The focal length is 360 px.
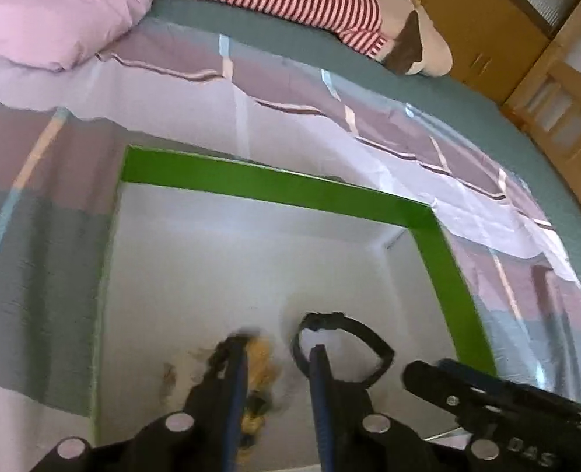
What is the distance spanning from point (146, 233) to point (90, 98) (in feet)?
0.690

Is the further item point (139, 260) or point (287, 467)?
point (139, 260)

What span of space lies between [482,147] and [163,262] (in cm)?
84.7

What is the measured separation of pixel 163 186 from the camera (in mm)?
252

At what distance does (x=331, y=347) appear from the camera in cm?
27.3

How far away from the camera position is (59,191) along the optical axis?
0.256m

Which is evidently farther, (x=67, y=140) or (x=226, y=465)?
(x=67, y=140)

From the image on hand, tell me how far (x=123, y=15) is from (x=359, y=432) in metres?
0.580

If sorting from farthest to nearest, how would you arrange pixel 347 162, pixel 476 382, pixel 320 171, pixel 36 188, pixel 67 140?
pixel 347 162 → pixel 320 171 → pixel 67 140 → pixel 36 188 → pixel 476 382

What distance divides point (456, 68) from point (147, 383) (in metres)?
1.544

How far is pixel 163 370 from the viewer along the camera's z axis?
0.209 metres

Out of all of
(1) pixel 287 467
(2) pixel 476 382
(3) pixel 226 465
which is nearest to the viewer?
(3) pixel 226 465

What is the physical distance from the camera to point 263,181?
0.888 ft

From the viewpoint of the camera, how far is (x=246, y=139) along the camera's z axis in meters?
0.400

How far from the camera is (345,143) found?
1.551 feet

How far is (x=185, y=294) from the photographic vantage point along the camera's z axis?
250mm

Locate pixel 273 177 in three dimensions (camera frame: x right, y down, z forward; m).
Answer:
(-0.013, -0.044, 0.269)

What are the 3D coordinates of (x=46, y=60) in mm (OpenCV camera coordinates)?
(-292, -222, 326)

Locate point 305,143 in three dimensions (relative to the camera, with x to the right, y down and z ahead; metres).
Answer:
(0.019, -0.116, 0.440)

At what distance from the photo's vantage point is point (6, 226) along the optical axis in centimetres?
21.4

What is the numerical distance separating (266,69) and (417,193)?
305 mm

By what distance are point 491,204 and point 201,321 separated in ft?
1.875

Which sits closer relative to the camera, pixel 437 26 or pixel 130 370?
pixel 130 370
